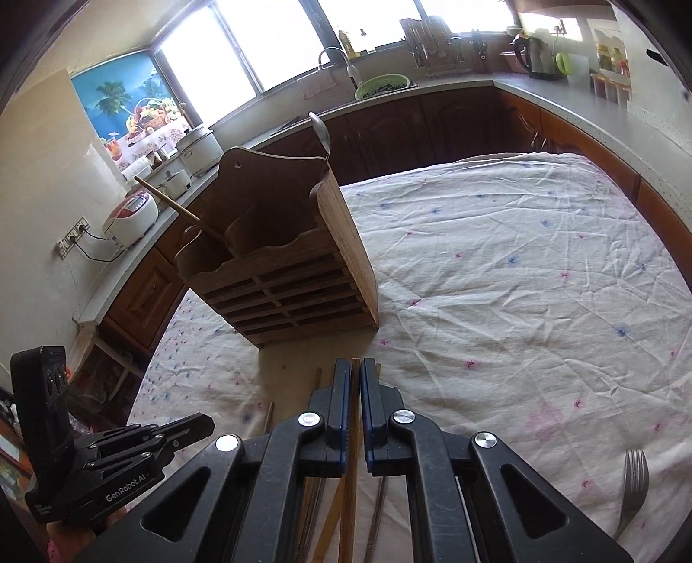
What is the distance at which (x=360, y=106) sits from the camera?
3.223ft

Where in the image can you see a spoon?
[321, 132]

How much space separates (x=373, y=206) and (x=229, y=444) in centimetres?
37.1

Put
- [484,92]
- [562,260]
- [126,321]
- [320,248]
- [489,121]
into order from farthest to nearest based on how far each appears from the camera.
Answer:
1. [489,121]
2. [484,92]
3. [126,321]
4. [562,260]
5. [320,248]

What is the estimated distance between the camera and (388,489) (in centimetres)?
14.9

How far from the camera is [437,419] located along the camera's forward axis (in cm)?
17.1

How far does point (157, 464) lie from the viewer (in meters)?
0.104

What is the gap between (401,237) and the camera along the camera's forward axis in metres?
0.313

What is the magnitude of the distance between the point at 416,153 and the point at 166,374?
50.34 inches

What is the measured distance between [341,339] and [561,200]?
1.079ft

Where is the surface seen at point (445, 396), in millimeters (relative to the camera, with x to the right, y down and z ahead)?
(70, 73, 179)

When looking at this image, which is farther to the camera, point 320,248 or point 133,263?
point 133,263

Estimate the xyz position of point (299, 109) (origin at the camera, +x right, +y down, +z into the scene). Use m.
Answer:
(-0.350, -1.271, 1.460)

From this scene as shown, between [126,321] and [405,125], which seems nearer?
[126,321]

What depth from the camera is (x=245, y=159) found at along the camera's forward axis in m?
0.187

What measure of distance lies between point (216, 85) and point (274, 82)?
1.762 feet

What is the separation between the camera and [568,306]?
0.576 feet

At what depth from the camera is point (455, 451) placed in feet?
0.201
